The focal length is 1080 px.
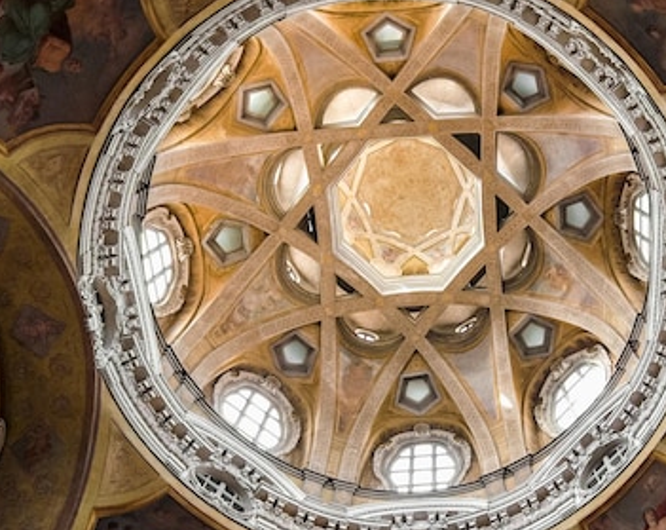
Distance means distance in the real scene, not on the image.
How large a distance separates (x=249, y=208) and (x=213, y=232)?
1039mm

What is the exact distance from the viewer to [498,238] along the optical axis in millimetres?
26669

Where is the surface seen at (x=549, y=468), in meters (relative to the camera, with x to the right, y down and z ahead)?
(4.21, 3.95, 20.69)

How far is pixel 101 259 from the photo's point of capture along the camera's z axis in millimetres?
19446

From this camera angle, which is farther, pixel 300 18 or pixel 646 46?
pixel 300 18

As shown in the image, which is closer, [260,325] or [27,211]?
[27,211]

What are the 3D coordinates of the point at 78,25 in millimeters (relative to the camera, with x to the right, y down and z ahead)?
(-3878, -3648, 17255)

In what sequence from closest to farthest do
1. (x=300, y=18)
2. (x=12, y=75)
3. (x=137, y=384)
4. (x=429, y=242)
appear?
(x=12, y=75), (x=137, y=384), (x=300, y=18), (x=429, y=242)

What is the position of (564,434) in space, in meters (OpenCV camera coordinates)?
(4.71, 3.44, 21.65)

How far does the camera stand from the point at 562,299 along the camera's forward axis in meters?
25.5

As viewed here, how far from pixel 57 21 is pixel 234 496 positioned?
29.2 feet

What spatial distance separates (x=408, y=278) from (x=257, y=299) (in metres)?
4.20

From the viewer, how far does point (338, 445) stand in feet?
82.7

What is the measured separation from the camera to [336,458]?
2482cm

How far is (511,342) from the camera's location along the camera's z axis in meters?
26.2

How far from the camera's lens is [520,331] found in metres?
26.3

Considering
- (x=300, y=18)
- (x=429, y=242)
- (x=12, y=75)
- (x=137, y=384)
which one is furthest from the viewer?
(x=429, y=242)

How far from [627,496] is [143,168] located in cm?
1044

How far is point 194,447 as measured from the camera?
798 inches

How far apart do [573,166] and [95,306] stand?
11495 mm

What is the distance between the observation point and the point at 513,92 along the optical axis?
80.9 feet

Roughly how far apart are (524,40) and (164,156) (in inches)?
314

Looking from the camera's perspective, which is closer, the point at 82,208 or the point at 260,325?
the point at 82,208
